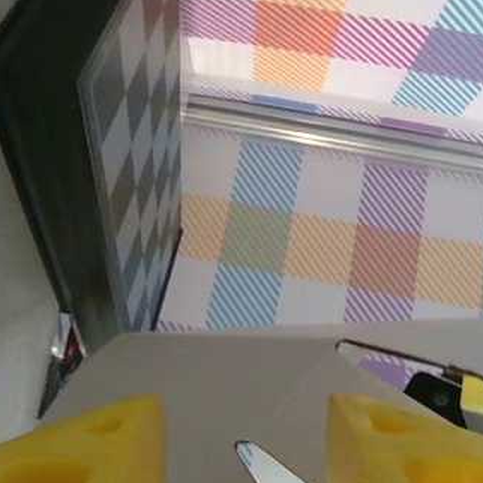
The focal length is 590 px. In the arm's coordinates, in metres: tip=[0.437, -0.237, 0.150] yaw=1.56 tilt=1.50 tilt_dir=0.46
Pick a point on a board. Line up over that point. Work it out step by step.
Board: at (129, 126)
Going straight down, the gripper lands: left of the image
Offset right in the image: about 0.073 m
Offset up in the image: about -0.238 m
Image right, in the arm's axes = (cos(yaw), sin(yaw)) = (cos(1.56), sin(1.56)) = (0.011, 1.000)
Image up, in the arm's axes = (-sin(yaw), cos(yaw)) = (-1.000, 0.011)
Move = offset right * image right + offset up * image up = 0.073 * (0.011, 1.000) + (-0.238) * (-1.000, 0.011) = (0.239, 0.070) m
Goal = tip + move = (0.437, -0.237) + (0.239, 0.070) = (0.676, -0.167) m
Length of the move = sqrt(0.239^2 + 0.070^2) = 0.249 m
Already lined up (within 0.02 m)? 0.249 >= 0.02, so no
